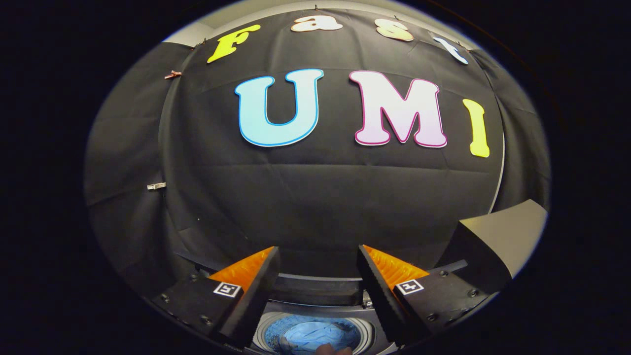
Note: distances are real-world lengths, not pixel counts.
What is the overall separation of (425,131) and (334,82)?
35.7cm

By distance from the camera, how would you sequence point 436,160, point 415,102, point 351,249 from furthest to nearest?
point 351,249 → point 436,160 → point 415,102

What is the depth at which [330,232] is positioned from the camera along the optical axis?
21.57 inches

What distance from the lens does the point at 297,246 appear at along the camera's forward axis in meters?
0.571

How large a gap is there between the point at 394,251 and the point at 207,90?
1094 millimetres

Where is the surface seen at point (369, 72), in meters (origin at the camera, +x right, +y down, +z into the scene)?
(0.169, -0.434, 0.403)

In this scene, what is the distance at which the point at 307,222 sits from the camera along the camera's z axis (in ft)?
1.783

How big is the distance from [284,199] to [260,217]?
129 mm

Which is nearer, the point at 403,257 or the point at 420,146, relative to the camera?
the point at 420,146

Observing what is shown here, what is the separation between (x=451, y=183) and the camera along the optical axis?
0.473m

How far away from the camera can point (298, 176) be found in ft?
1.662

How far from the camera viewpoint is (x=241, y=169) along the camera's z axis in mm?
511

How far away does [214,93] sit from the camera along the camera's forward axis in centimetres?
44.1

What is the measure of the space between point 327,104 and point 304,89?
9.8 centimetres

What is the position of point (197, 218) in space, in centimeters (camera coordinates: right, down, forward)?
(-57.9, 18.7, 58.5)

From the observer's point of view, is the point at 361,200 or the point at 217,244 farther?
the point at 217,244

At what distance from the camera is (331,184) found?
1.669 ft
